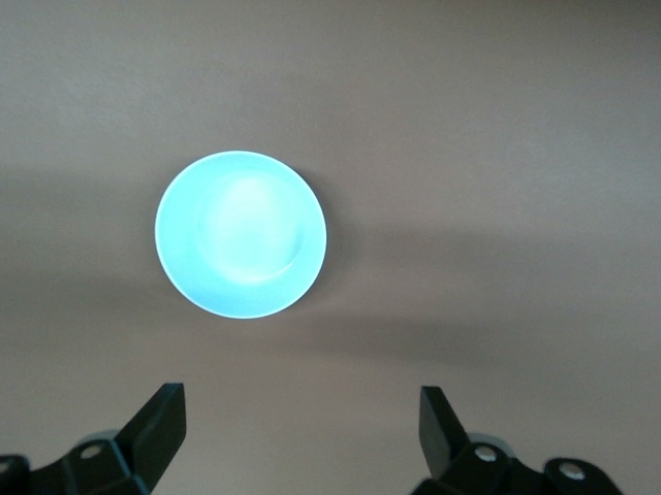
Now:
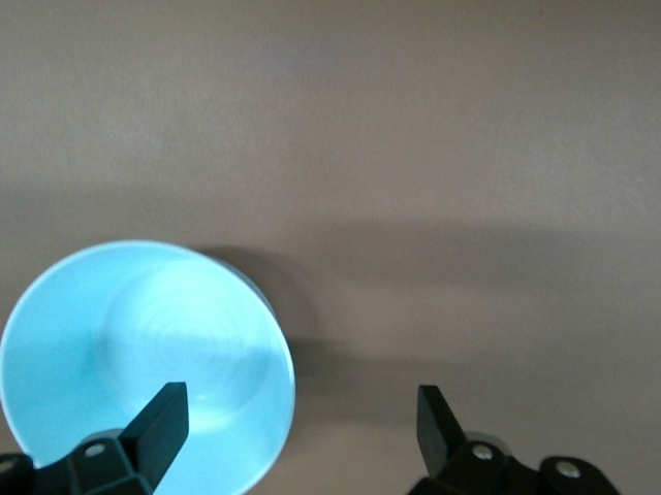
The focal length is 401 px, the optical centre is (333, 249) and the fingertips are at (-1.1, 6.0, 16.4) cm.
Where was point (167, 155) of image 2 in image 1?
[246, 104]
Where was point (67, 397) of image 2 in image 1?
[184, 250]
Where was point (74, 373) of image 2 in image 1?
[187, 237]
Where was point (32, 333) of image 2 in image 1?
[173, 206]
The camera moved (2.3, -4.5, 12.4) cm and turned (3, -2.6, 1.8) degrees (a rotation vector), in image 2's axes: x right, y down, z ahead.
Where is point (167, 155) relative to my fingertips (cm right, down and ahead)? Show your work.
Match in image 1: (246, 104)
Lens distortion: small
Without the rotation = (246, 104) rotated by (-3, 2.6, -1.8) degrees = (262, 131)
Shift in x = 262 − 167 = 95 px
Pixels from centre = 262 − 333 = -71 px
Depth = (focal length × move right − pixels from centre × move ahead) / shift = (401 × 2.3 − (-71) × 12.4) / 95 = (922.3 − (-880.4)) / 95 = 1802.7 / 95 = 19.0 cm
Right of the camera = (x − centre x) × depth / focal length = (167 − 333) × 19.0 / 401 = -7.9 cm
Down from the camera = (y − centre y) × depth / focal length = (155 − 249) × 19.0 / 401 = -4.5 cm
Offset = (right, down, depth) − fingertips = (-7.9, -4.5, 19.0) − (-1.1, 6.0, 16.4) = (-6.8, -10.5, 2.6) cm
Is that point where the fingertips would close? no
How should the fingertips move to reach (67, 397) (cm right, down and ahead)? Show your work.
Match in image 1: (184, 250)
Lens distortion: small
Without the rotation = (184, 250) rotated by (-3, 2.6, -1.8) degrees = (205, 275)
Shift in x = 205 − 67 = 138 px
Pixels from centre = 205 − 333 = -128 px
Depth = (focal length × move right − pixels from centre × move ahead) / shift = (401 × 2.3 − (-128) × 12.4) / 138 = (922.3 − (-1587.2)) / 138 = 2509.5 / 138 = 18.2 cm
Right of the camera ≈ -12.2 cm
Down from the camera ≈ 6.8 cm
Offset = (right, down, depth) − fingertips = (-12.2, 6.8, 18.2) − (-1.1, 6.0, 16.4) = (-11.1, 0.8, 1.8) cm
Is that point where the fingertips would close? no
